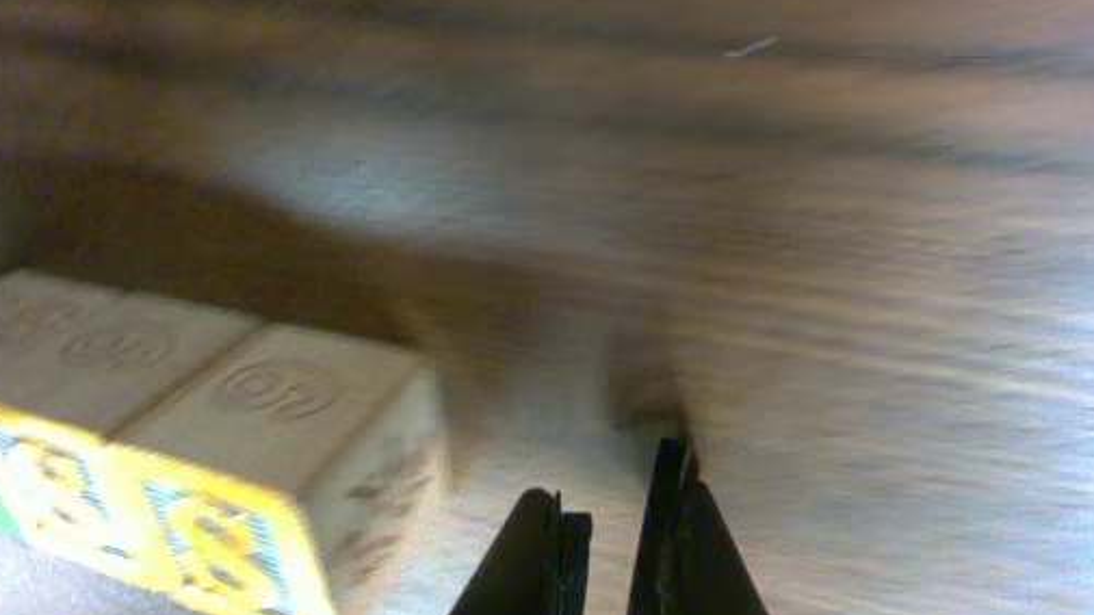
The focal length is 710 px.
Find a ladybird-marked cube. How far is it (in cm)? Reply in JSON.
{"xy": [287, 460], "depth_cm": 8.6}
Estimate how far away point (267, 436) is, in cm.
8.9
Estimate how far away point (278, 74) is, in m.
0.09
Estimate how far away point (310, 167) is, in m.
0.10
